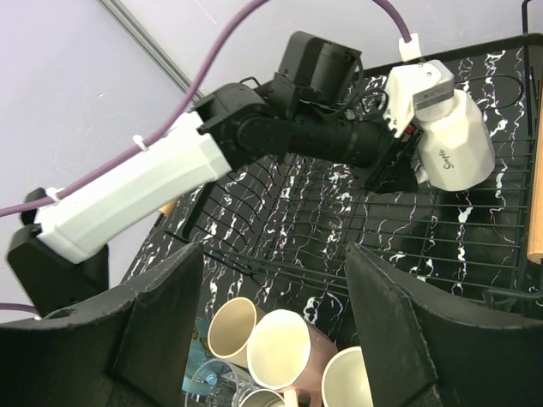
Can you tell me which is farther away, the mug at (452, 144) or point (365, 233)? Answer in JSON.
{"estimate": "point (365, 233)"}

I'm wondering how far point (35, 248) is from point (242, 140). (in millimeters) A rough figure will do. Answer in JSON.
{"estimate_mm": 209}

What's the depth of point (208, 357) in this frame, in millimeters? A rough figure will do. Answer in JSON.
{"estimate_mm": 499}

